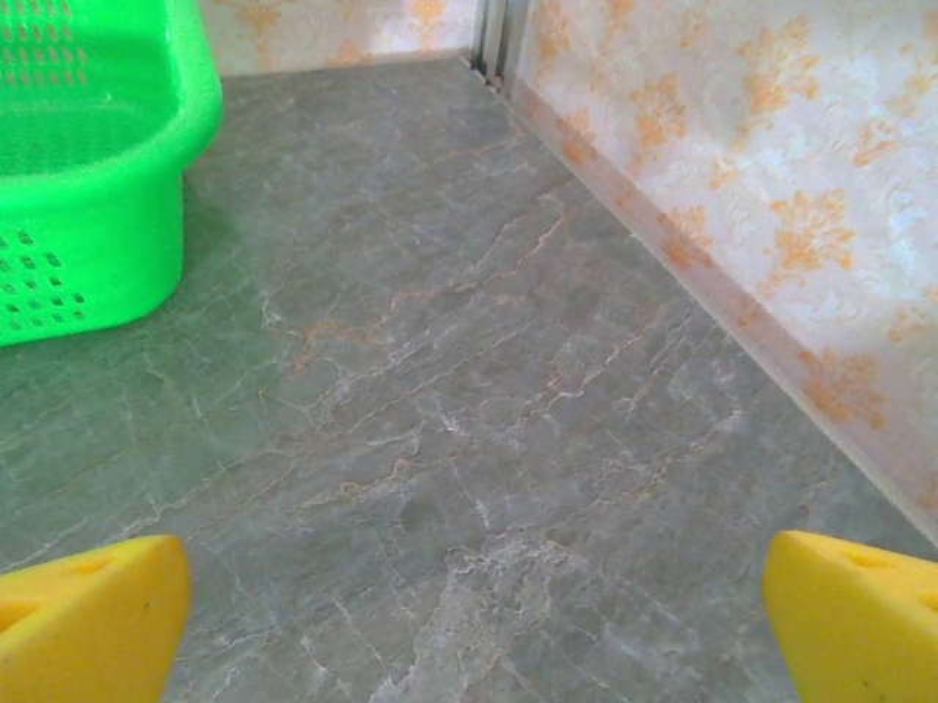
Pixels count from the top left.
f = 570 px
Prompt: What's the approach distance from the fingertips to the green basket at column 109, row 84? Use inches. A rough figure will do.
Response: 13 in ahead.

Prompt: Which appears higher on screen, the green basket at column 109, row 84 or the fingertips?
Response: The green basket at column 109, row 84 is higher in the picture.

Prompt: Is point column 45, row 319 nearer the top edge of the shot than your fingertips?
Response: Yes.

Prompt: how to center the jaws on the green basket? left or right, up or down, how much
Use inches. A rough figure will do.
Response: Translate 9 in to the left and 3 in up.

